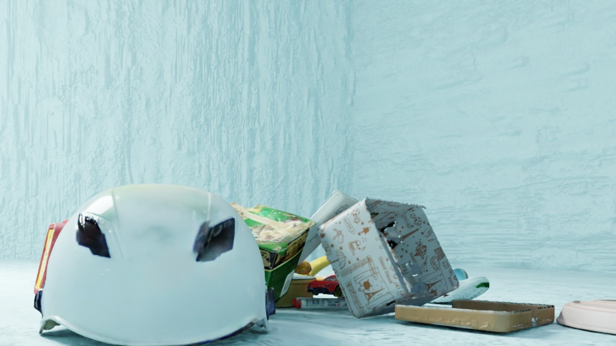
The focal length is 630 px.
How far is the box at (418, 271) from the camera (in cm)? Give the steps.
Edges: (338, 281), (553, 306)
True span: about 26.6 cm
Span in the image = sqrt((553 - 338)^2 + (306 - 281)^2) = 216 px
Depth = focal length * true span / span in the image = 630 * 26.6 / 216 = 77.6 cm
